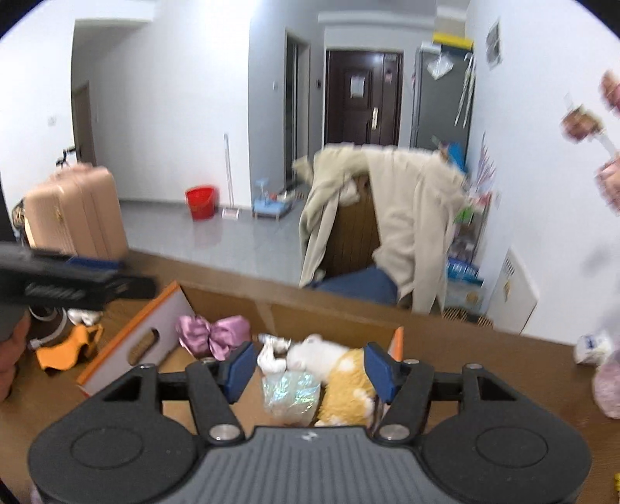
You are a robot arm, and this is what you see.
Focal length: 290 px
- is the white cloth @ (269, 355) closer than 6.8 inches to the camera
True or false?
- false
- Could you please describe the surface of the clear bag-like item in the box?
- It looks shiny and crinkled, with a slightly iridescent sheen.
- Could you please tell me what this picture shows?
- It shows a gripper reaching over a brown table that holds an open box of small items, with a room and a dark door in the background.
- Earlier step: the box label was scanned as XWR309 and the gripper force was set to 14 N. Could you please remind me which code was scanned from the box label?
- The scanned code was XWR309.
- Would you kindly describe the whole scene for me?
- A black gripper with blue-tipped fingers is in the foreground, above an open box of soft-looking items on a brown tabletop. A pink case stands on the left, and a chair draped with a cream garment is on the far side of the table. Behind them are white walls, a grey floor, a red bucket and a dark door.
